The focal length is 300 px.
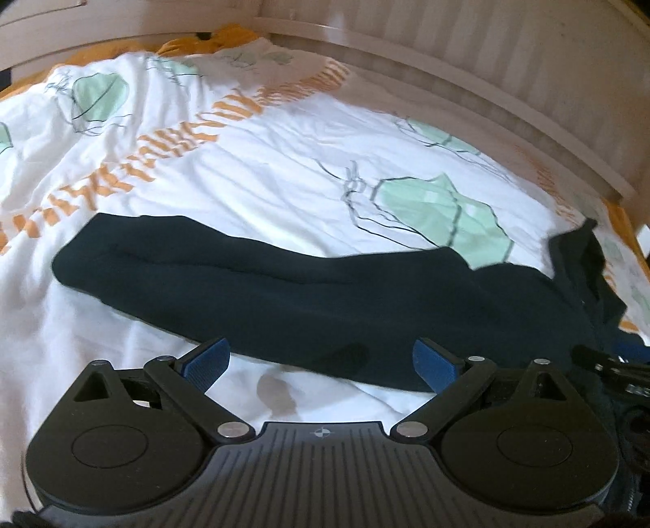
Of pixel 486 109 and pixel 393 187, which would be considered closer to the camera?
pixel 393 187

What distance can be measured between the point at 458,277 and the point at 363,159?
0.301 meters

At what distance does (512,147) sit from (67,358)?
3.946 feet

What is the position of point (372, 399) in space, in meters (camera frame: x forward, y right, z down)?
(0.173, 0.032, 0.079)

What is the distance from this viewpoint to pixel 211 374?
113 mm

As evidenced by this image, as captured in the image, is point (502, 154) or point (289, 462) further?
point (502, 154)

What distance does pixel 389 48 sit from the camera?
858 mm

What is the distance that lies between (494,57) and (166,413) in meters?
1.263

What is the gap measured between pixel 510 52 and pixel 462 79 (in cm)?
24.4

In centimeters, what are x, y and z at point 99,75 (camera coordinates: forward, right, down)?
(33.3, -38.6, -34.2)

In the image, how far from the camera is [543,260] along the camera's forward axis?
15.37 inches

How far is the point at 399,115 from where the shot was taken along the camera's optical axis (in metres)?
0.764

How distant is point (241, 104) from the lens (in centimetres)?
49.1

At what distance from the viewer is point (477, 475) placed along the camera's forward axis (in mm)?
42

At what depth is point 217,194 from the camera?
293mm

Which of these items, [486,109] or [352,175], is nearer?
[352,175]

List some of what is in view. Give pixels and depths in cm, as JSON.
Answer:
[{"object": "bed", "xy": [244, 171], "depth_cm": 34.1}]

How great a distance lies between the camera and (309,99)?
2.171 ft
